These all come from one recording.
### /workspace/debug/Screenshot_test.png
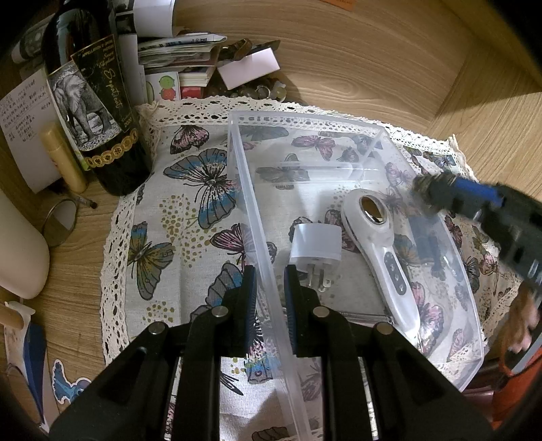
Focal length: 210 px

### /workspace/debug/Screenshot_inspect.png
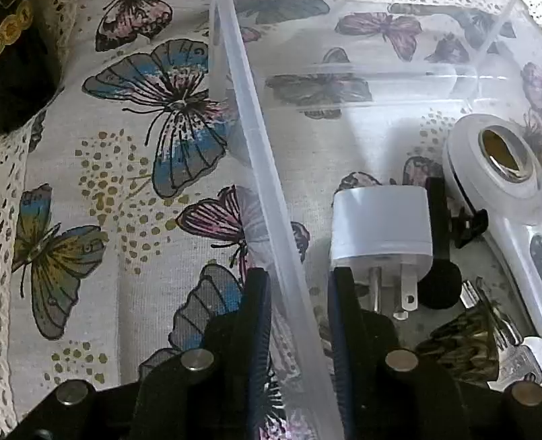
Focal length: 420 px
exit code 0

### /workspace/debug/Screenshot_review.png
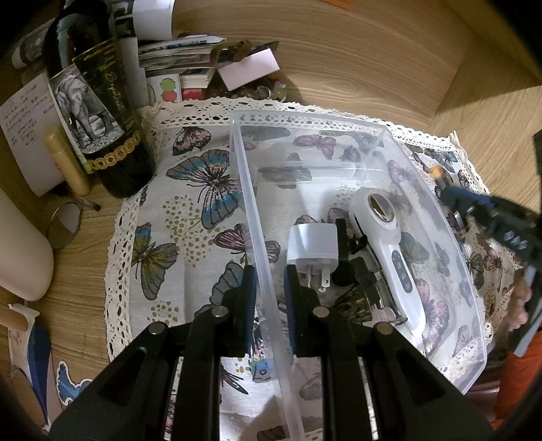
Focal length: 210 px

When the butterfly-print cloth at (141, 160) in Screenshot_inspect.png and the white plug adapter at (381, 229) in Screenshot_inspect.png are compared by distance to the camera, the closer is the white plug adapter.
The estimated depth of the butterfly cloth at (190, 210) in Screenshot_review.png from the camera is 18 cm.
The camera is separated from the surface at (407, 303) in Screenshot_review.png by 14 cm.
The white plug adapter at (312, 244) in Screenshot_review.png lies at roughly 14 cm from the camera.
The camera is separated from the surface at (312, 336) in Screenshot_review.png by 7 cm.
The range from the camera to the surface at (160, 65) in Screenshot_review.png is 14 cm.
